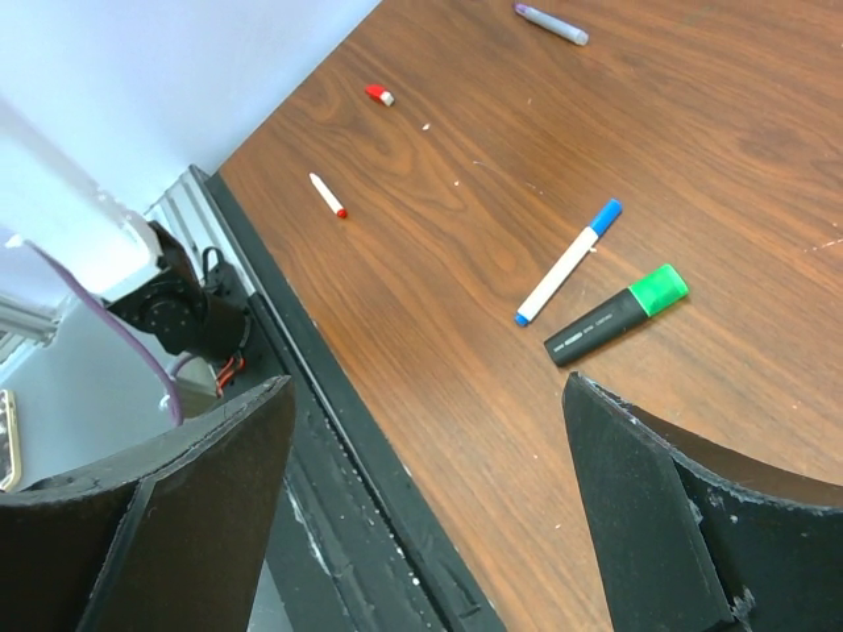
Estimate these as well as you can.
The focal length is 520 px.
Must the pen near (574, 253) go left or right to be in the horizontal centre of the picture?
left
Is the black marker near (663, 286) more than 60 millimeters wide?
nope
